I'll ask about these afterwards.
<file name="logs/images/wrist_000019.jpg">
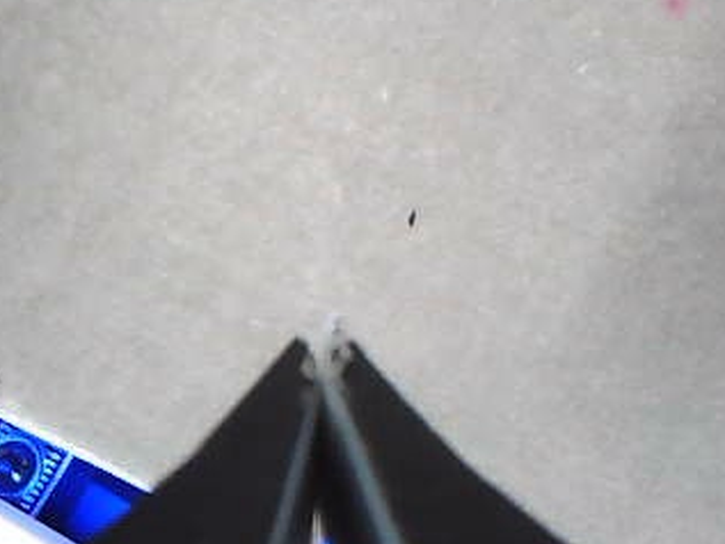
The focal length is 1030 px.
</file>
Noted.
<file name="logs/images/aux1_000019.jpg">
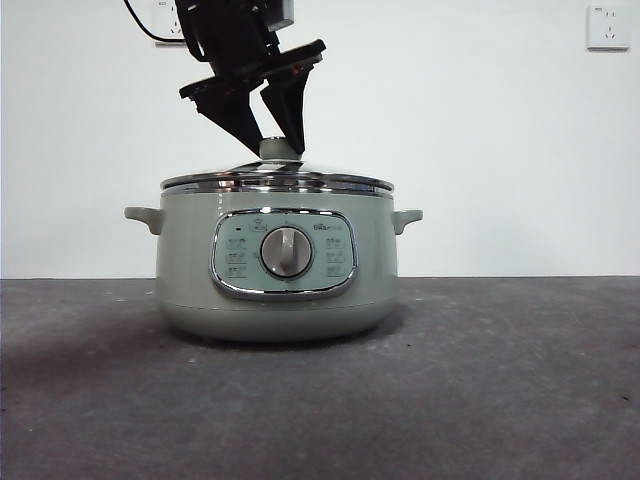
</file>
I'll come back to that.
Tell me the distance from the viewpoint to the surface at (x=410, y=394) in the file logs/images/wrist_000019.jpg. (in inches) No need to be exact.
About 15 in
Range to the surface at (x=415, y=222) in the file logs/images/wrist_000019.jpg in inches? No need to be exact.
About 15 in
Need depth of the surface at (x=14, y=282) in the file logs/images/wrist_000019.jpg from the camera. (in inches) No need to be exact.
About 15 in
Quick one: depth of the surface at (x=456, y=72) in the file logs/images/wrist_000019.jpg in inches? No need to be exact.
About 15 in
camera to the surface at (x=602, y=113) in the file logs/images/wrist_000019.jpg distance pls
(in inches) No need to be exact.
About 15 in
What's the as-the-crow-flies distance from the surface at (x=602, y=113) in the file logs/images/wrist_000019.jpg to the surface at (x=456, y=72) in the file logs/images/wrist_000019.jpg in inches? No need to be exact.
About 2 in
